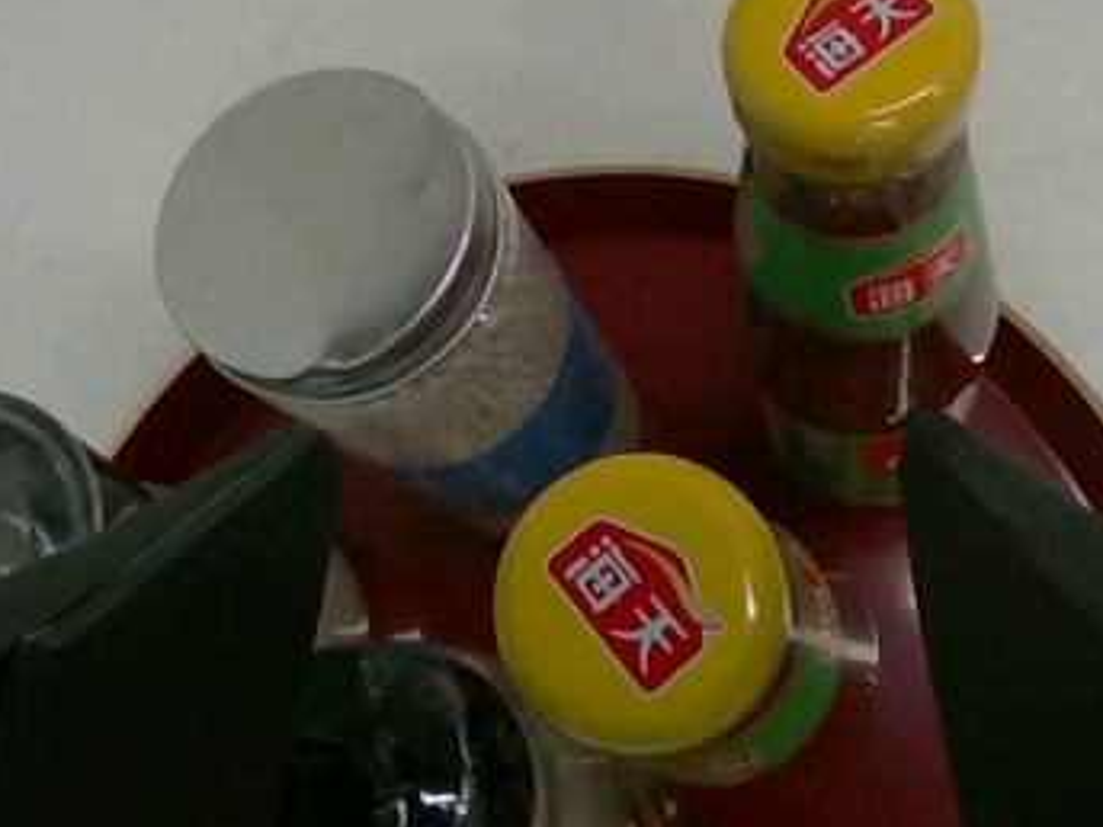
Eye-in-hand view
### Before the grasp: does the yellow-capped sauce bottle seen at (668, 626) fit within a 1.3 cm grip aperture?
no

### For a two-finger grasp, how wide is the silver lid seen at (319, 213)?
around 5.5 cm

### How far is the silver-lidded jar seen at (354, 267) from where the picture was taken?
around 20.4 cm

